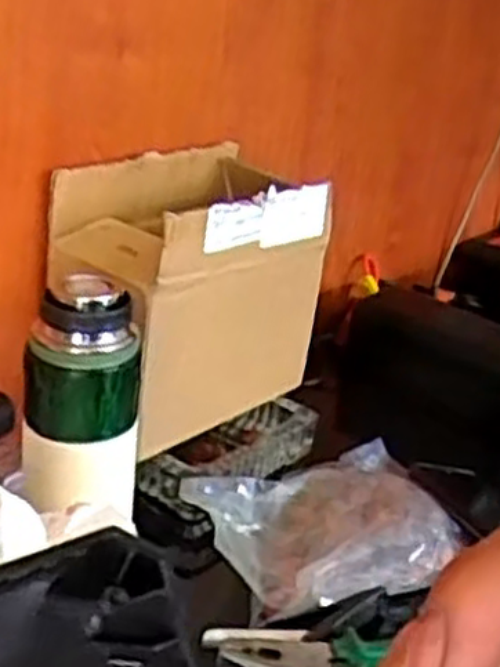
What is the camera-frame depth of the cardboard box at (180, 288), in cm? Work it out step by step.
Opposite edges: (144, 152), (142, 460)
Real span parallel to the image plane ~ 23.5 cm
Span in the image = sqrt((144 - 142)**2 + (460 - 152)**2) = 308 px
Focal length ~ 960 px
Depth = focal length * real span / span in the image = 960 * 23.5 / 308 = 73.2 cm
